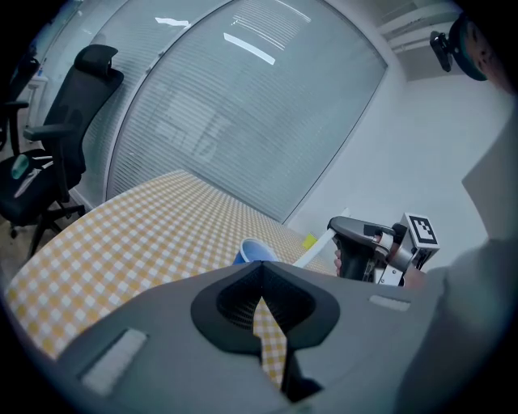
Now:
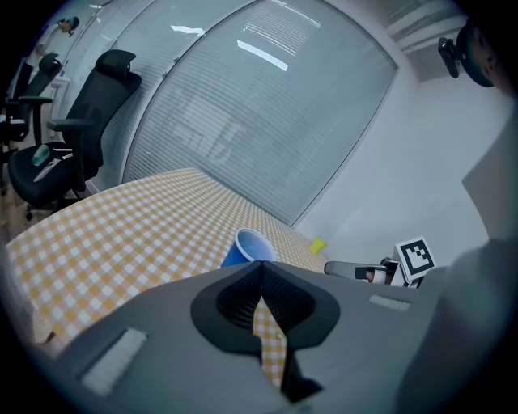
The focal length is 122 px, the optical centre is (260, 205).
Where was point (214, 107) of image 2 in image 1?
[198, 103]
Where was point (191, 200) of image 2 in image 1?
[183, 205]
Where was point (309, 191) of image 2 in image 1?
[298, 186]
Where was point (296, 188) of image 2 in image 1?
[285, 184]
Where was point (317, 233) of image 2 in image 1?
[307, 226]
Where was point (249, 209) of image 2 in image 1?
[240, 208]
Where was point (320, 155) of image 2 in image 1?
[308, 151]
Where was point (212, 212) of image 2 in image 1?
[204, 216]
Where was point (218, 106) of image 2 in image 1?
[203, 101]
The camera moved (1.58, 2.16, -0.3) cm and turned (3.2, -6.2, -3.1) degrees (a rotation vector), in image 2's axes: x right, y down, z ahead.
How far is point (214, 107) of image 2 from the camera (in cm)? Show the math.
Same point in image 1: (198, 103)
Lens distortion: too large to triangulate
Estimated depth ~ 47.0 cm
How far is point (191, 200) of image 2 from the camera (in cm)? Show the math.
Same point in image 1: (183, 205)
Lens distortion: too large to triangulate
Estimated depth ~ 29.5 cm
